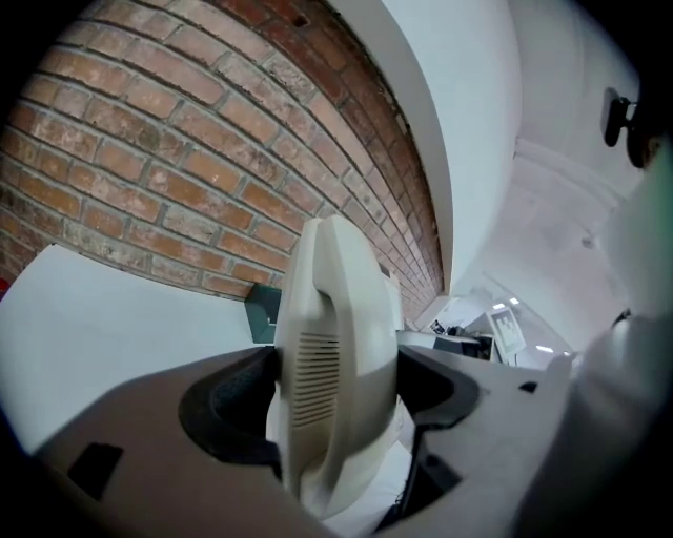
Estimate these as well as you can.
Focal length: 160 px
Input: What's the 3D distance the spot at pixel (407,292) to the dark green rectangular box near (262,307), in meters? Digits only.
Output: 1.172
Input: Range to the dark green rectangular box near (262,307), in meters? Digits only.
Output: 0.350
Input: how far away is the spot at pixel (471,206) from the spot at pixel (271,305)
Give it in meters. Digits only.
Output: 0.996
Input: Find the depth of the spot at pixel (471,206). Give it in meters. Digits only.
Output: 0.646
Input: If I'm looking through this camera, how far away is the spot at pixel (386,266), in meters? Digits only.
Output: 0.768
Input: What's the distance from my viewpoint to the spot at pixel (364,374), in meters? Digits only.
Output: 0.073
